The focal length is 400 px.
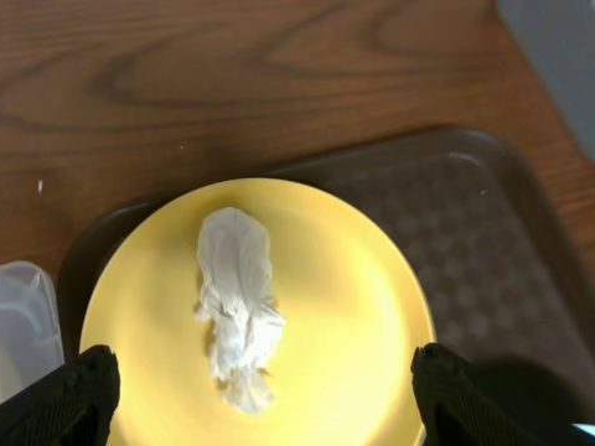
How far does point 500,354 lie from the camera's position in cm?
24.4

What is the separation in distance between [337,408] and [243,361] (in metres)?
0.060

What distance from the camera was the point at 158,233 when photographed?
0.223 metres

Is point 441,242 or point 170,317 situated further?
point 441,242

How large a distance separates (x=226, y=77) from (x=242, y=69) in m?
0.013

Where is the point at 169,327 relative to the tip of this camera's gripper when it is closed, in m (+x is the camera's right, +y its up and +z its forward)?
(-0.063, -0.025, 0.126)

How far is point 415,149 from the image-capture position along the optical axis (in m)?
0.282

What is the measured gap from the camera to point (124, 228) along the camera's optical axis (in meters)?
0.234

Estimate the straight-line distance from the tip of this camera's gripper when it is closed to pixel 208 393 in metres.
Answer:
0.139

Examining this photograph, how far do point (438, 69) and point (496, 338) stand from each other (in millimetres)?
192

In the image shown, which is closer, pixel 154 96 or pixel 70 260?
pixel 70 260

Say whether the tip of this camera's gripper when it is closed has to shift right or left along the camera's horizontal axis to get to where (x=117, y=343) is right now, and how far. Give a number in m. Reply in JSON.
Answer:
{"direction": "left", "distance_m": 0.087}

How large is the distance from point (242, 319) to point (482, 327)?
145 millimetres

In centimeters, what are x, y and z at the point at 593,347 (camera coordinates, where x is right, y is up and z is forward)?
(17.5, -7.4, 25.2)

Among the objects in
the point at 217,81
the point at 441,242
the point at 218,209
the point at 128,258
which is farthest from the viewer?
the point at 217,81

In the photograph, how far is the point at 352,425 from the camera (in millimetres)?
218

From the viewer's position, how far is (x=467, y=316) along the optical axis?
249 mm

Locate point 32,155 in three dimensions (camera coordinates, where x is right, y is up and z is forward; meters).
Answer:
(-0.173, 0.044, 0.248)

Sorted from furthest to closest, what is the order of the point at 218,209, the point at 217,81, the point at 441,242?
the point at 217,81, the point at 441,242, the point at 218,209

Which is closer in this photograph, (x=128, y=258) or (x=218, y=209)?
(x=128, y=258)

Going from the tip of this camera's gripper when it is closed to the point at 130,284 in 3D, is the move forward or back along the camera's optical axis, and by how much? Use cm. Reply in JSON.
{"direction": "forward", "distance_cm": 11.9}

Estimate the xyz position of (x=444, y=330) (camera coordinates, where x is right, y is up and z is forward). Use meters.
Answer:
(0.086, -0.063, 0.244)

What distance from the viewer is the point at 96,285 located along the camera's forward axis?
206mm

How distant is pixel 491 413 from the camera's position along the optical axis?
0.066 metres

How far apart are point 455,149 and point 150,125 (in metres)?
0.209

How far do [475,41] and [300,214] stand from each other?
0.207 metres

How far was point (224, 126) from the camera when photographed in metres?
0.271
